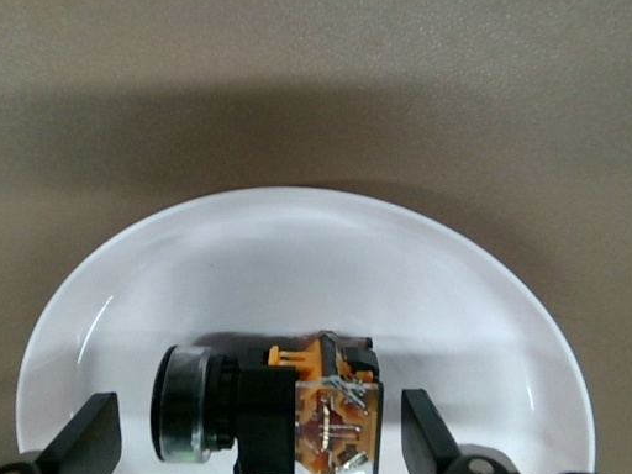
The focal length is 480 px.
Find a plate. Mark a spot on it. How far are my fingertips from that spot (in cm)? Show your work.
Where the fingertips would meet: at (260, 399), depth ≈ 16.4 cm
Plate: at (254, 261), depth ≈ 15.1 cm
Forward = object depth − fingertip depth = 15.1 − 16.4 = -1.3 cm
Right of the fingertips ≈ -0.1 cm
Down from the fingertips ≈ -4.8 cm
Distance = √(forward² + right² + down²) = √((-1.3)² + (-0.1)² + (-4.8)²) = 5.0 cm
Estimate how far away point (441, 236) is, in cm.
13.3
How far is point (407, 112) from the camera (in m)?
0.139
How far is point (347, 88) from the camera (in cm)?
13.9
